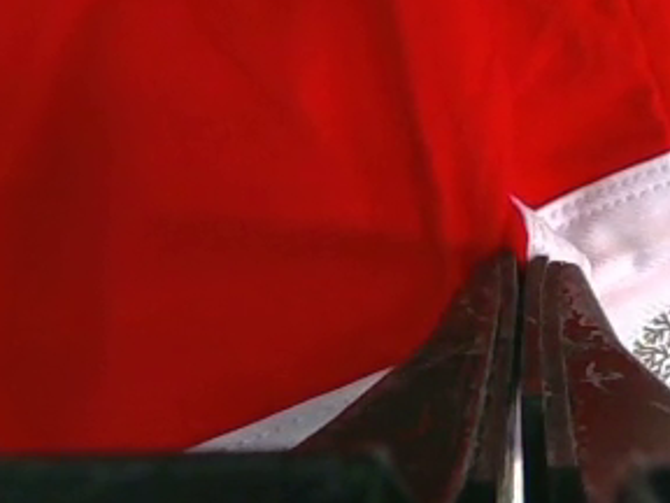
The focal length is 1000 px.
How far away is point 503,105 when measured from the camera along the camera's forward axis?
0.161 m

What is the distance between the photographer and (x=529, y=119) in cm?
16.5

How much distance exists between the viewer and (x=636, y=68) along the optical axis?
0.165 metres

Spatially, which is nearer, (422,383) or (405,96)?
(422,383)

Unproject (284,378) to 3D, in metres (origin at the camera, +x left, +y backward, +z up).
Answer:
(0.007, -0.166, -0.020)

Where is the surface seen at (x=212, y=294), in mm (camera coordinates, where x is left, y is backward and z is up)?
(18, -162, -6)

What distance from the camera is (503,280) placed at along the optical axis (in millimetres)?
128

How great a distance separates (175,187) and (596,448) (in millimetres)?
95

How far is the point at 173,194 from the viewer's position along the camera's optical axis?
15.8 centimetres

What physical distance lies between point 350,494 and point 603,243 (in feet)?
0.480

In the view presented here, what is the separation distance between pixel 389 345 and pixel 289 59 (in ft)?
0.158

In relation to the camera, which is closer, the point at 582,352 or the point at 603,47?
the point at 582,352

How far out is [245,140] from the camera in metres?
0.157

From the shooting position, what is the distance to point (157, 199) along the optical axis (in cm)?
15.9

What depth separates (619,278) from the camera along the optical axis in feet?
0.586

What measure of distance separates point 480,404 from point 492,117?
0.259 ft

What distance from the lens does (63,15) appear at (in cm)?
15.4

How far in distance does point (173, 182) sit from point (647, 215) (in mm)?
80

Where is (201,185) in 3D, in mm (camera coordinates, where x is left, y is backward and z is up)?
(19, -158, 10)

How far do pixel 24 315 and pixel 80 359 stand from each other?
0.034 ft
